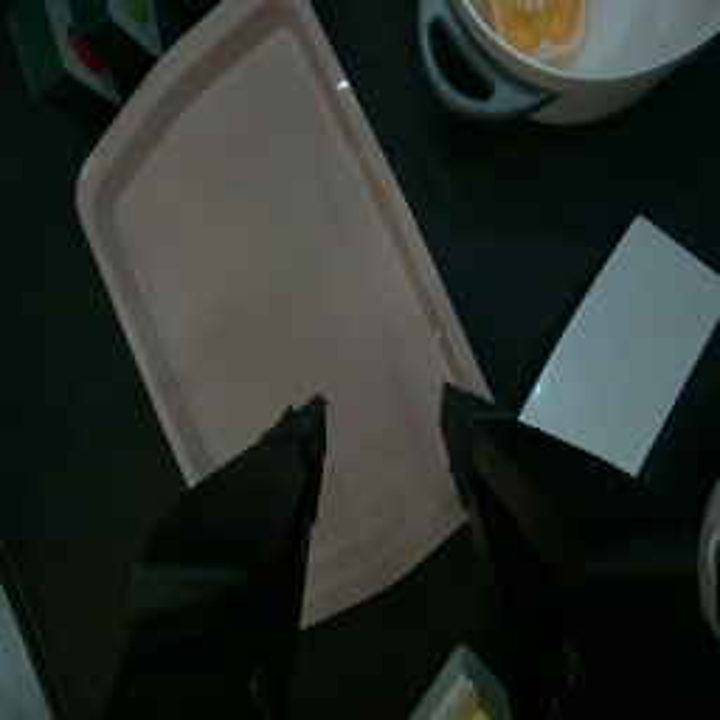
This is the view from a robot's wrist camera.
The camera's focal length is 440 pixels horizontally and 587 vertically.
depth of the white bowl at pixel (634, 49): 7.7 in.
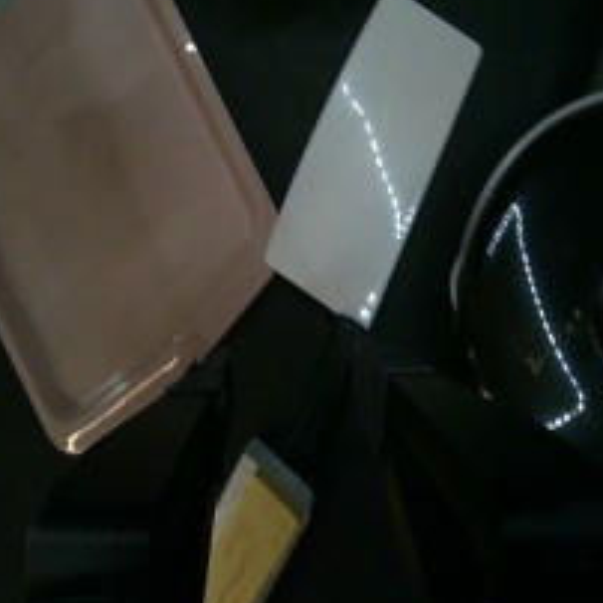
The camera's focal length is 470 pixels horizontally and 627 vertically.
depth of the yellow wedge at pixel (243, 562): 8.3 in.
